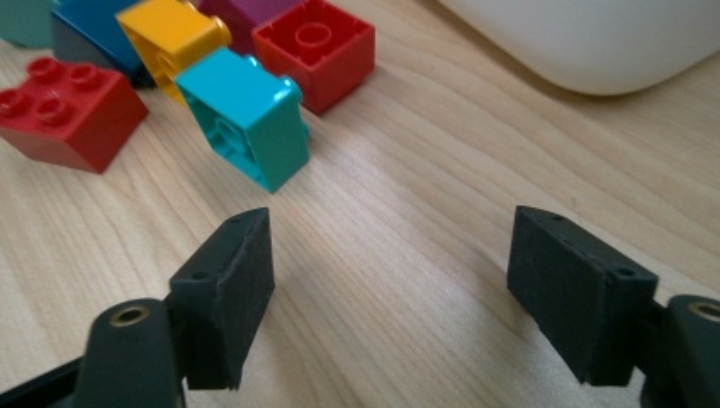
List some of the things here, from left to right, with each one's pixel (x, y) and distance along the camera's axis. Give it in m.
1. red toy block: [67, 114], 0.114 m
2. blue toy block: [89, 31], 0.131 m
3. yellow toy block: [167, 36], 0.116 m
4. blue toy block: [250, 116], 0.097 m
5. red toy block: [325, 48], 0.129 m
6. white plastic container: [585, 46], 0.116 m

